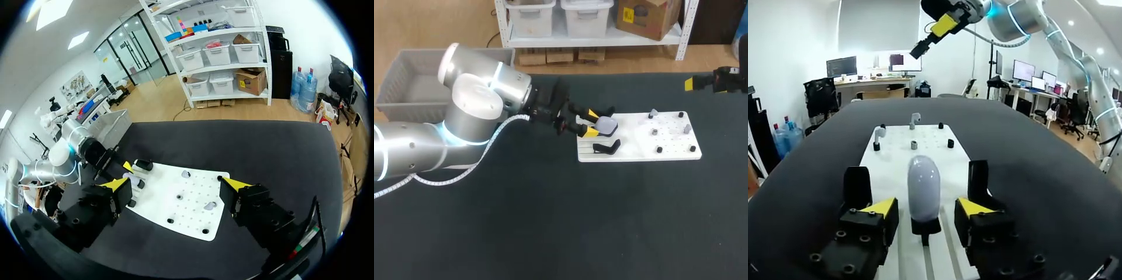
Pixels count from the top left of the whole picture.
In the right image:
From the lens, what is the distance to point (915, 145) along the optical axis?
0.805 ft

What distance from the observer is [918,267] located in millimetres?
89

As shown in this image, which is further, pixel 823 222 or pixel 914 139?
pixel 914 139

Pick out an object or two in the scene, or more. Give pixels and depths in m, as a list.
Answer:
- case (924, 184): 0.100 m

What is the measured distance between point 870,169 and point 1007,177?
0.19 m

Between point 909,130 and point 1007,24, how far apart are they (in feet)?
1.23

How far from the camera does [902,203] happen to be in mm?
149

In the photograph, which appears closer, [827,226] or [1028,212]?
[827,226]

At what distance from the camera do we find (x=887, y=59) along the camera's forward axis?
94.29 inches

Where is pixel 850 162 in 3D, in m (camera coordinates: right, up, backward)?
(-0.130, -0.035, -0.215)

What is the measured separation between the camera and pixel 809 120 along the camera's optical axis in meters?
1.99

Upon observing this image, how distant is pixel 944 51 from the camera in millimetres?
2489

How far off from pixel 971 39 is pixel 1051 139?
9.263ft

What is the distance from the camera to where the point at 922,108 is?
49.0 cm

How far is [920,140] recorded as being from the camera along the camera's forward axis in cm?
27.6

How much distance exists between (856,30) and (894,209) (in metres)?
3.12

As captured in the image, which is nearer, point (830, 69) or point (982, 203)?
point (982, 203)

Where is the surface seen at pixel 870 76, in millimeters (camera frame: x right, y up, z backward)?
(-1045, 1056, -2285)
